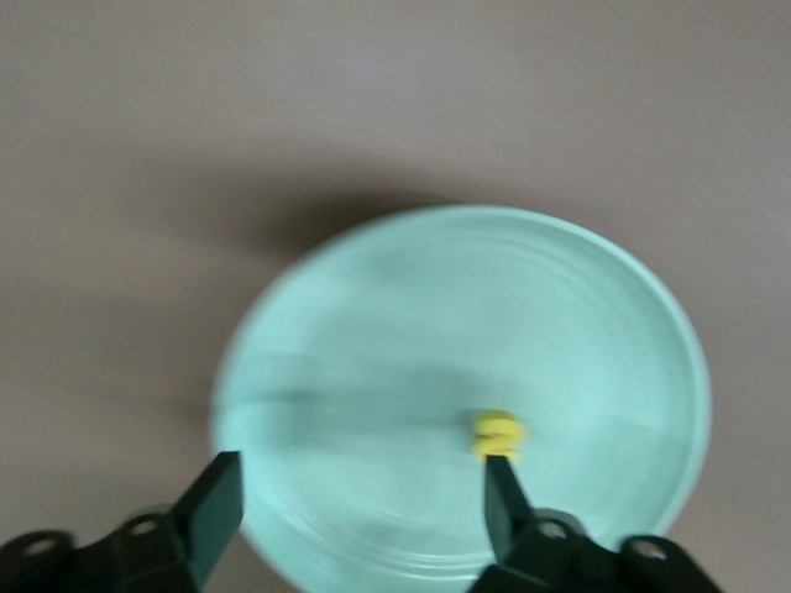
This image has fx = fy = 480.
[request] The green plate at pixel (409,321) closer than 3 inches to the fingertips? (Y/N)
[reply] Y
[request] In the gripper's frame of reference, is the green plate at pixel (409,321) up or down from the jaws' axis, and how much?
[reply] 1.8 inches up
